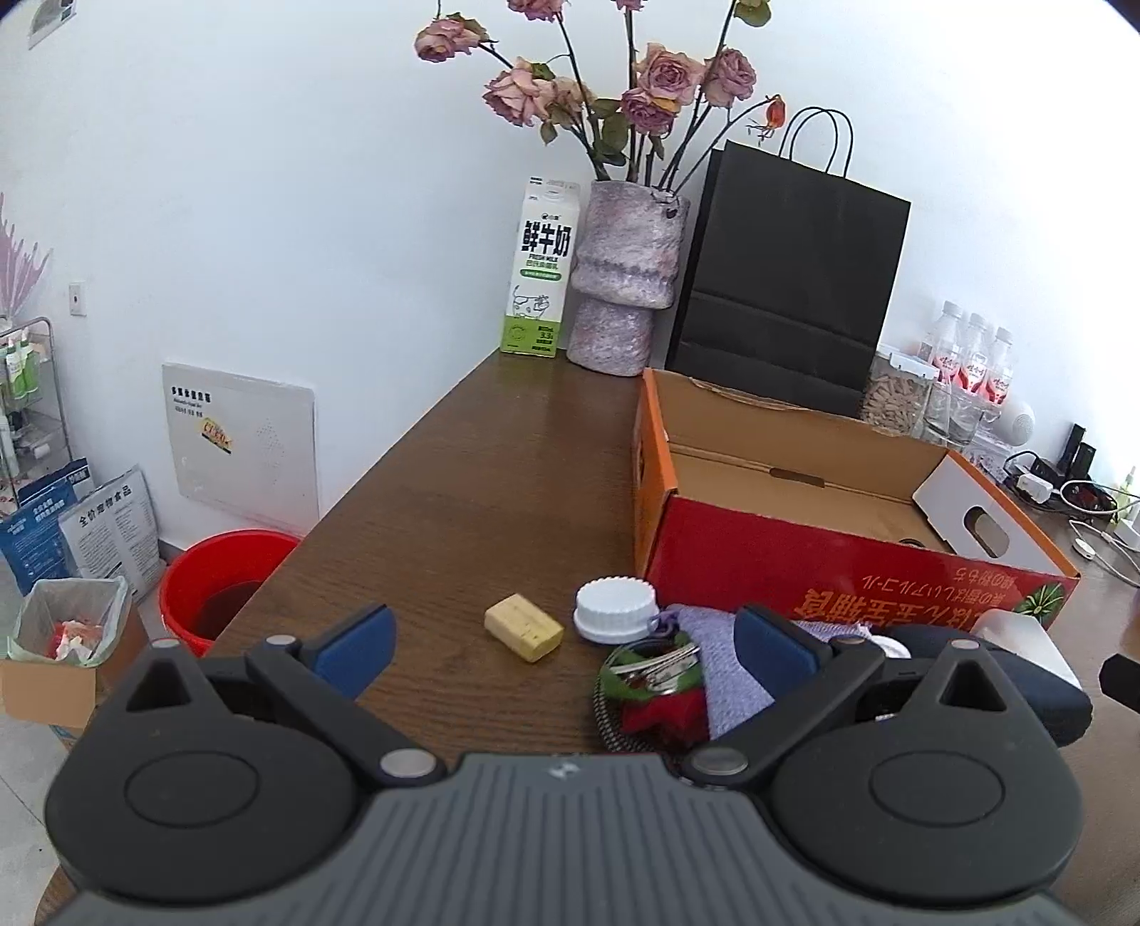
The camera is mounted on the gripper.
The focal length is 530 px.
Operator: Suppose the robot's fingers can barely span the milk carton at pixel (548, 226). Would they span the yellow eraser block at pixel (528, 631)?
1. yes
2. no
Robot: 1
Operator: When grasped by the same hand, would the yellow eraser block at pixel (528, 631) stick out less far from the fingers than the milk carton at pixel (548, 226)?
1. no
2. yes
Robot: 2
